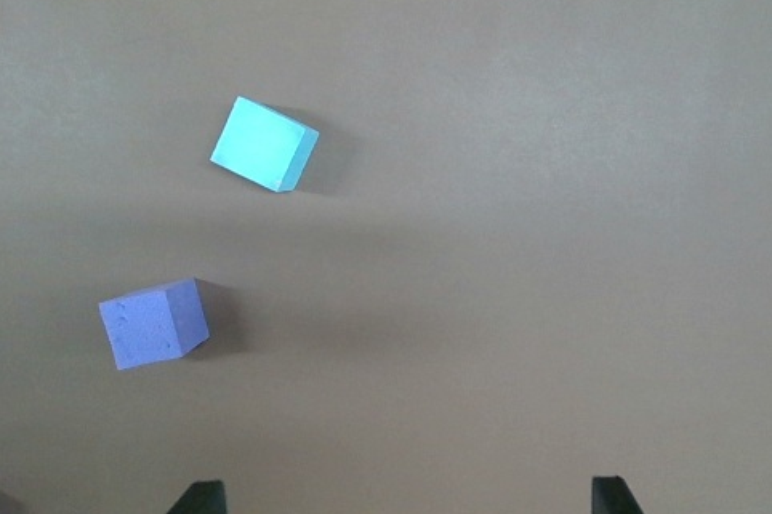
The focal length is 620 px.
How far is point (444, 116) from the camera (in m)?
0.562
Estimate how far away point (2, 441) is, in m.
0.610
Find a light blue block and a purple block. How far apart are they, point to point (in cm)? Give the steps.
Light blue block: pixel (265, 146), depth ~ 51.1 cm
Purple block: pixel (154, 322), depth ~ 52.3 cm
Difference in the image plane ~ 17.6 cm
Depth difference = 52.3 - 51.1 = 1.2 cm
Straight-line distance = sqrt(difference in the image plane**2 + depth difference**2) = sqrt(17.6**2 + 1.2**2) = 17.6 cm
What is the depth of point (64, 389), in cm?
60.1
